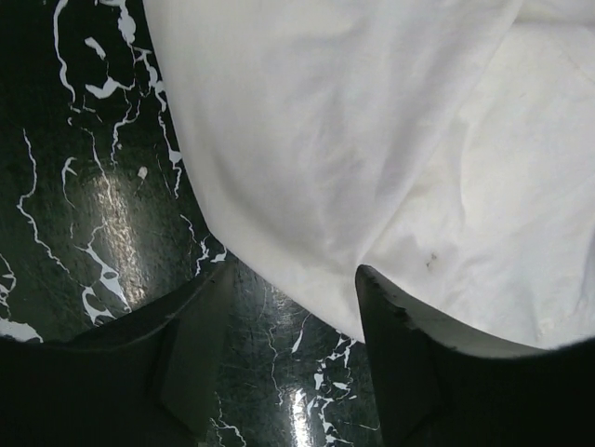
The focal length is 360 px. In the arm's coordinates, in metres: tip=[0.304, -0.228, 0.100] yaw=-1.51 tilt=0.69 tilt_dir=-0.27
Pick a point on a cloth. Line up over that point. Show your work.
Cloth: at (410, 139)
Spot straight below the gripper: (265, 236)
Error right in the picture: about 0.071 m
Error up in the picture: about 0.056 m
Picture right, in the arm's axes = (cos(yaw), sin(yaw)) = (cos(-1.51), sin(-1.51)) = (0.061, -0.998)
Picture up, in the arm's axes = (-sin(yaw), cos(yaw)) = (0.998, 0.061)
Move = error right * picture right + error up * picture up = 0.071 * (0.061, -0.998) + 0.056 * (0.998, 0.061) = (0.060, -0.067) m
New position = tip + move = (0.304, -0.228) + (0.060, -0.067) = (0.364, -0.295) m
Length of the move = sqrt(0.060^2 + (-0.067)^2) = 0.090 m
Lined up before moving (within 0.02 m)? 0.090 >= 0.02, so no
